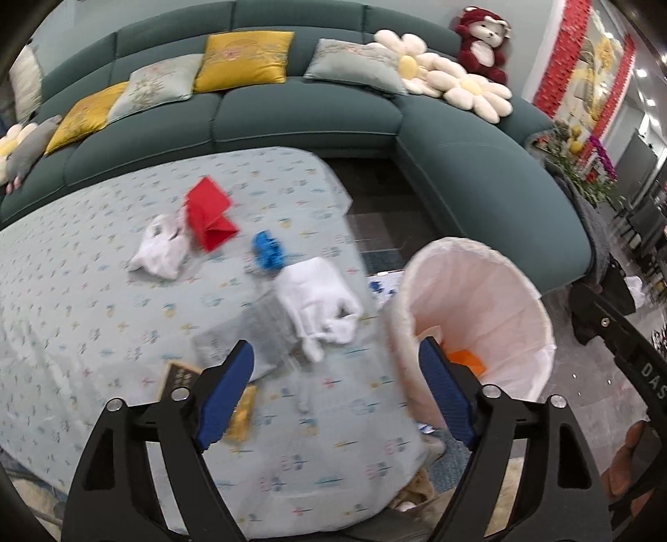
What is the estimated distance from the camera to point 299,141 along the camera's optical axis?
816mm

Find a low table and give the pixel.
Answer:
(104,292)

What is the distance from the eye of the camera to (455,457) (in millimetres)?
531

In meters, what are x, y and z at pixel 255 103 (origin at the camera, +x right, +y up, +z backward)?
(-0.275, 0.586, -0.729)

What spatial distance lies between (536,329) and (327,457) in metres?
0.328

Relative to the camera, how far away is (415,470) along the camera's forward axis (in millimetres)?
190

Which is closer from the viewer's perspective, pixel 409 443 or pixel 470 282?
pixel 409 443

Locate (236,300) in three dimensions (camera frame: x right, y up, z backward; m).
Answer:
(-0.107, -0.032, -0.267)

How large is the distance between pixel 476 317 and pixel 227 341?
39.3cm

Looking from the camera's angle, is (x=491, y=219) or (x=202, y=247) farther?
(x=491, y=219)

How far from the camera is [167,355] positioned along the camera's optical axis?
217 mm

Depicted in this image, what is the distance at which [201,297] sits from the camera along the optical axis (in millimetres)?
262

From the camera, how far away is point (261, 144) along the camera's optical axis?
2.555 ft

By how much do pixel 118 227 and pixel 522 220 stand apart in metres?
0.866

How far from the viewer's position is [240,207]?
35.0 centimetres

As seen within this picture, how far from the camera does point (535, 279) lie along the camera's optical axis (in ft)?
1.562

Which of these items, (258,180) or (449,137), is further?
(449,137)

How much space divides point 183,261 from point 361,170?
3.575 ft
